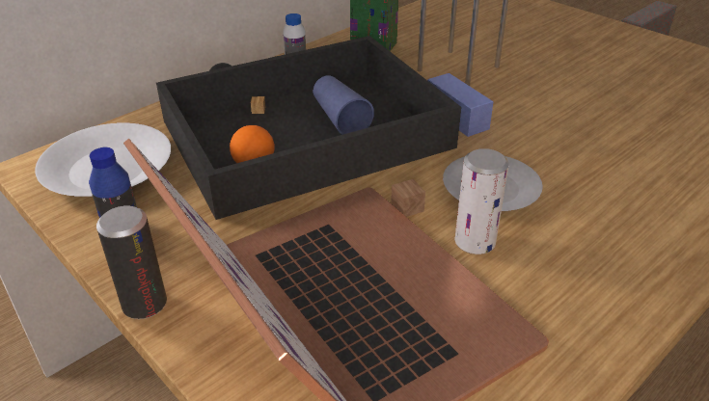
How distant is the can near 132,261 from the block near 469,101 (centimeters)?
~59.8 centimetres
How far away does the block near 469,101 sit from the point where this was shot (centimeters)?
Approximately 106.7 centimetres.
How far back from the can near 132,261 is the cube near 408,198 along the optical axis (centimeters)?
It's 18.8 centimetres farther away.
depth from camera for the spot at pixel 682,392
(in centimeters)
Maybe 165.1 centimetres.
For this photo, is the spot at pixel 659,83 or the spot at pixel 467,212 closer to the camera?
The nearer one is the spot at pixel 467,212.
Nearer to camera: the spot at pixel 267,67, or the spot at pixel 116,167?
That's the spot at pixel 116,167.
what's the real distance the spot at pixel 355,239 to the spot at pixel 229,23
(in centimeters)
Best guess: 92.0 centimetres.
Is the camera more than 90 centimetres away from the spot at pixel 229,23? Write 1 for yes and 0 for no.
1
